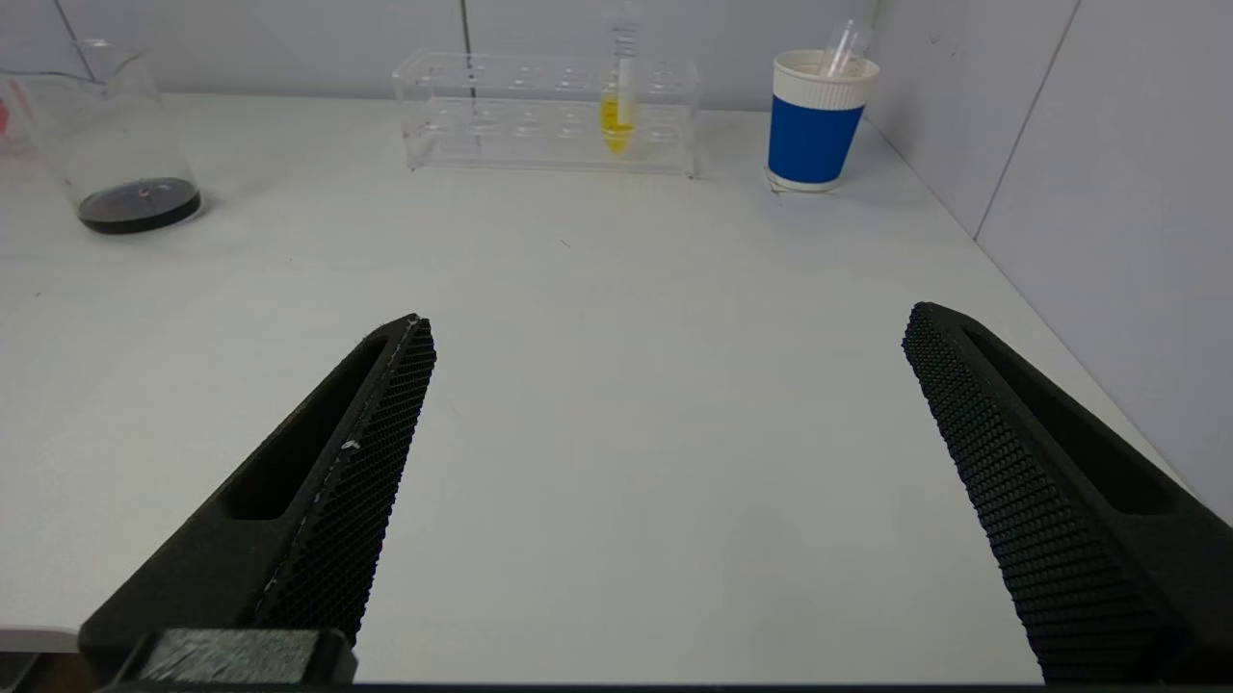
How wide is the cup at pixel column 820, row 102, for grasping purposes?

6.3 centimetres

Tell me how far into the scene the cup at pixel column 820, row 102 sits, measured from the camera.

45.1 centimetres

